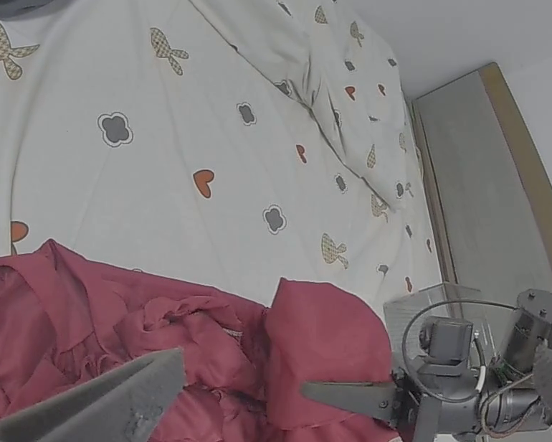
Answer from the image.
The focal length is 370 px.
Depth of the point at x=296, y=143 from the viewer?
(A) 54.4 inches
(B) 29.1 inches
B
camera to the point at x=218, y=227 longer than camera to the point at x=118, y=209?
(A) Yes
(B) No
A
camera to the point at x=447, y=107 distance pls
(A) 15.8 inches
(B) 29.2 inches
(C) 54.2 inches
C
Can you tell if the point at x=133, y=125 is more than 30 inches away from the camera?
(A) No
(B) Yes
A
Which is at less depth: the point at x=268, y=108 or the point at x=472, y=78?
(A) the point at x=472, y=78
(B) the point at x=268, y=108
B
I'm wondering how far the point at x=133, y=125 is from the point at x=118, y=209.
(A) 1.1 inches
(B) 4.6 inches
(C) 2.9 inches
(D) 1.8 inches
B
